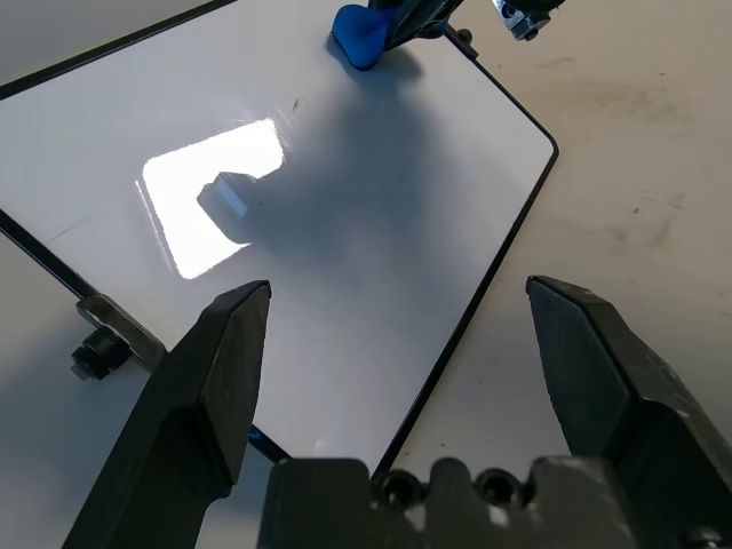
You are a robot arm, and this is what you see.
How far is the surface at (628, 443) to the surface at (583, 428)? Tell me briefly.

1.0 centimeters or so.

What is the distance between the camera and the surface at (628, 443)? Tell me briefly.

Its depth is about 7.5 centimeters.

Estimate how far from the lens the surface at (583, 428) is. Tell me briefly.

That's 8.5 centimeters.

